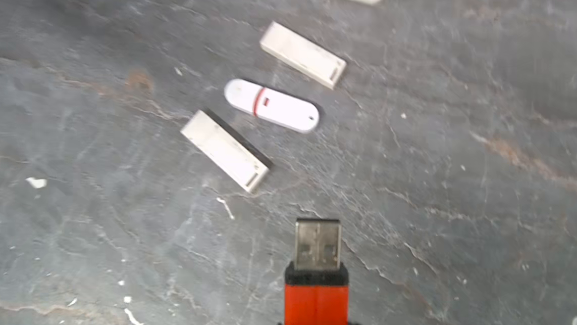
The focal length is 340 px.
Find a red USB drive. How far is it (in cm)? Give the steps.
Position in the image: (318, 280)
Edge pixels: (284, 318), (347, 319)
Size in the image = √((347 - 284)² + (319 - 318)²) = 63 px
True size ≈ 1.6 cm
Depth = focal length × true size / size in the image = 340 × 1.6 / 63 = 8.6 cm
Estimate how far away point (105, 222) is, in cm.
20.1
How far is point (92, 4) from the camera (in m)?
0.238
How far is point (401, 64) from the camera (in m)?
0.228
